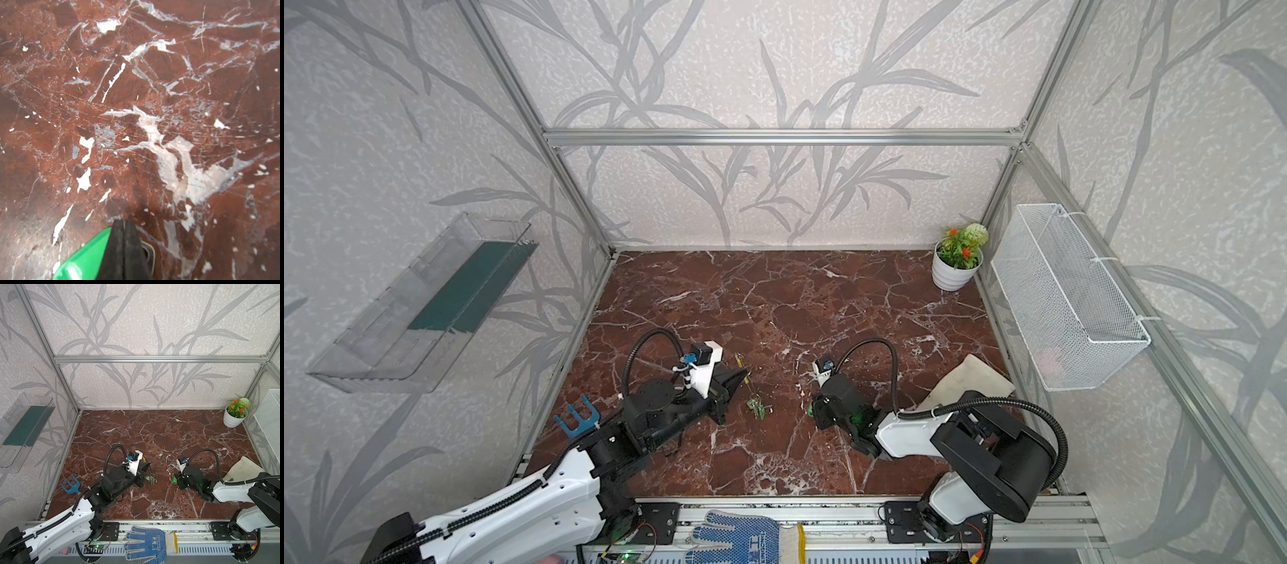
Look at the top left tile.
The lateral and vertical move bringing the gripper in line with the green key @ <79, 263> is 2.2 cm left and 1.9 cm down.
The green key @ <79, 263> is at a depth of 9.7 cm.
